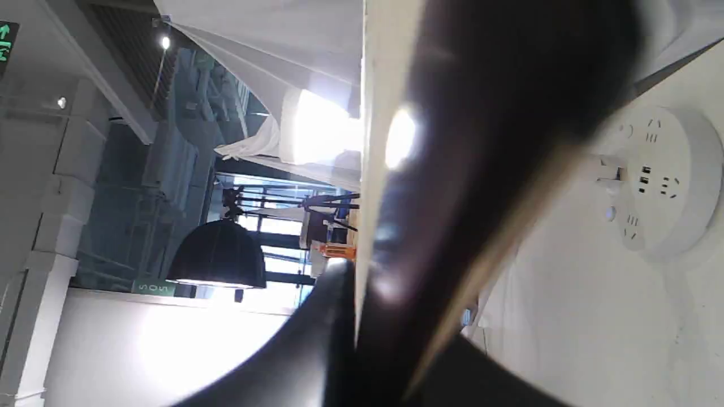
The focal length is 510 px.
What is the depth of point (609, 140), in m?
0.560
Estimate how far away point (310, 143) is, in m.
0.285
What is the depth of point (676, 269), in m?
0.482
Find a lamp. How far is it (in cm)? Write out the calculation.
Location: (219, 255)
Endpoints: (178, 249), (263, 256)
Size in pixels = √((263 − 178)² + (256 − 249)²) = 85 px
Physical size ≈ 70.1 cm
Depth = focal length × physical size ÷ size in pixels = 510 × 70.1 ÷ 85 = 420.6 cm
